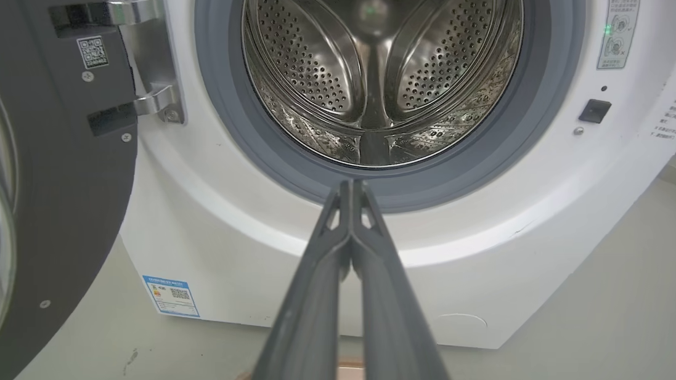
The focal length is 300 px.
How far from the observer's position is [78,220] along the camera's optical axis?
0.855ft

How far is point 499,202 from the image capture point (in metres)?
0.353

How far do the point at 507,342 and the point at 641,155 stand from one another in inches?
18.13

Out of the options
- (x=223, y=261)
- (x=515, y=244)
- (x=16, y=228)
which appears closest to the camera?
(x=16, y=228)

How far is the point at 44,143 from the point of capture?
0.216m

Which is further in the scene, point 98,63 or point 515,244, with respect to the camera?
point 515,244

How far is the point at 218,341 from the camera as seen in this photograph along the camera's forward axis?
0.552 m

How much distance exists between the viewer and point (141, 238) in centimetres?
41.9

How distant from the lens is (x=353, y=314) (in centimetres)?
47.9

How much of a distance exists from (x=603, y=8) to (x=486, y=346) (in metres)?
0.548

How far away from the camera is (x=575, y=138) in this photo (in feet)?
0.953

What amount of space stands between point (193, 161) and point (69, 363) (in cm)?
43.9

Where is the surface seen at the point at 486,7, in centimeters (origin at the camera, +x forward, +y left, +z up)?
(54.8, -28.7, 35.4)

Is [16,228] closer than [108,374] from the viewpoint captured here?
Yes

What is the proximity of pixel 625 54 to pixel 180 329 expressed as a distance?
0.721m

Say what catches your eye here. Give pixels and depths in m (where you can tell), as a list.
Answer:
- black-framed glass door [39,173]
- bare steel drum [378,69]: 0.633 m

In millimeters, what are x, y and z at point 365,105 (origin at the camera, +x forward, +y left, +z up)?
(690, -62, 194)

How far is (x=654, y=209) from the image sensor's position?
944 millimetres
